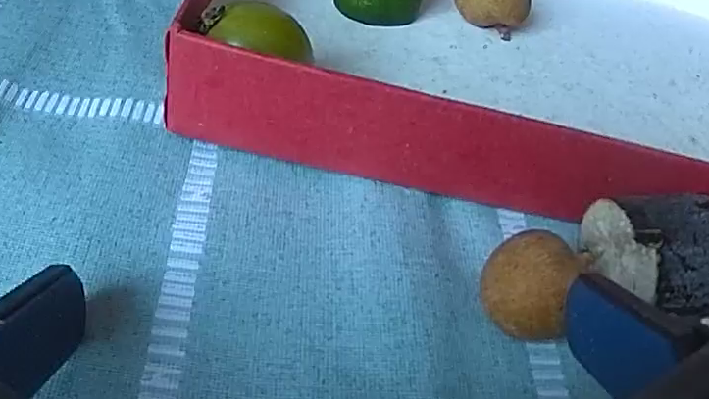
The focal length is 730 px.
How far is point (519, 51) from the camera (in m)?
0.277
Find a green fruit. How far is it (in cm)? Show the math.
Position in the image: (251, 25)
Edge pixels: (205, 14), (307, 37)
Size in the image = sqrt((307 - 205)**2 + (37 - 14)**2) = 105 px
Actual size ~ 2.9 cm
Depth = focal length * actual size / size in the image = 730 * 2.9 / 105 = 20.2 cm
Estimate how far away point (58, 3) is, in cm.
25.7
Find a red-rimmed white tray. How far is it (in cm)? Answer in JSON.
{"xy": [660, 66], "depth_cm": 29.4}
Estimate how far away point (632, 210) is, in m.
0.165
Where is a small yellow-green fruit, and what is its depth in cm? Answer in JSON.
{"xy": [524, 282], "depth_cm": 15.8}
